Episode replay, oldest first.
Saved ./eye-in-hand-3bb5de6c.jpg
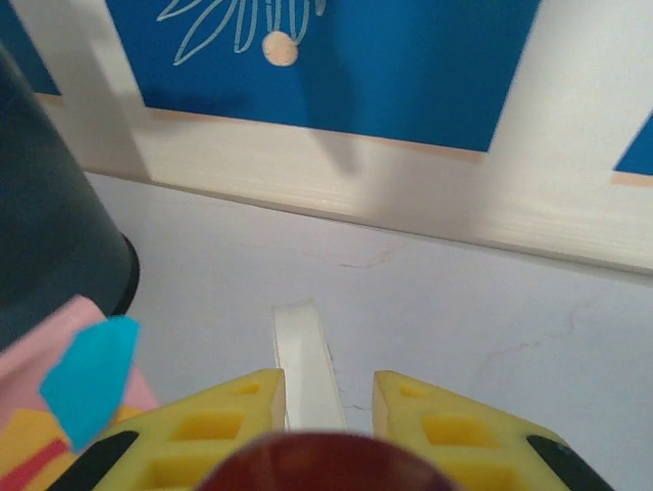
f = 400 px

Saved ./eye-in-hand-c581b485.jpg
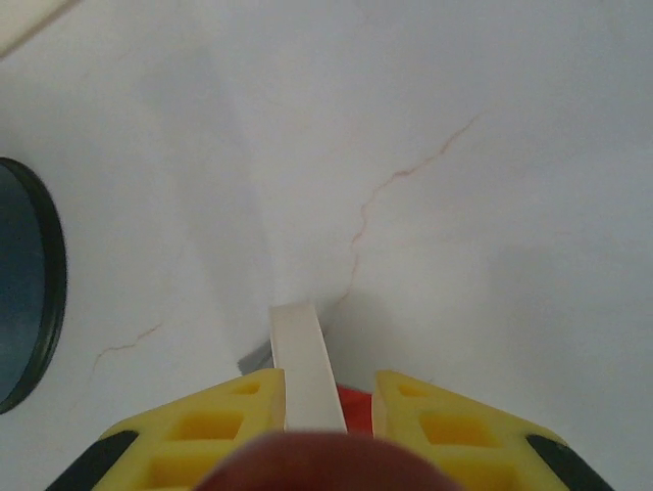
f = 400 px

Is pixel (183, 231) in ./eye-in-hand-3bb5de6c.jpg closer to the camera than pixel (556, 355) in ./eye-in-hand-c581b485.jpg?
no
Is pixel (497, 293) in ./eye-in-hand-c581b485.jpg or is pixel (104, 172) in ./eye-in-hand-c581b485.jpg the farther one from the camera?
pixel (104, 172) in ./eye-in-hand-c581b485.jpg
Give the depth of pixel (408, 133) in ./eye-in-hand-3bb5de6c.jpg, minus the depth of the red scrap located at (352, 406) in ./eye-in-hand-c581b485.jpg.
0.237 metres
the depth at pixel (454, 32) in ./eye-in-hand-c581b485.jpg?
about 0.203 metres
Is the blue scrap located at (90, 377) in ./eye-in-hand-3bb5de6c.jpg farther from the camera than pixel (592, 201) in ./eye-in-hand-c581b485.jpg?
yes
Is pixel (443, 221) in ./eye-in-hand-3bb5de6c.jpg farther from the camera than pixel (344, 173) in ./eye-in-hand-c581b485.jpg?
yes
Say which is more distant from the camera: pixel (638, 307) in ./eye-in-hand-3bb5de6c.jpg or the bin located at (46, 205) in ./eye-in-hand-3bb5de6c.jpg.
pixel (638, 307) in ./eye-in-hand-3bb5de6c.jpg
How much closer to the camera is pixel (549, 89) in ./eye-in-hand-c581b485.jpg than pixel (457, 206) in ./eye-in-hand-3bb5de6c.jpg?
0.316 metres
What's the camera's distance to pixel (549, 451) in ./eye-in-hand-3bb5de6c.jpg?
about 0.060 metres
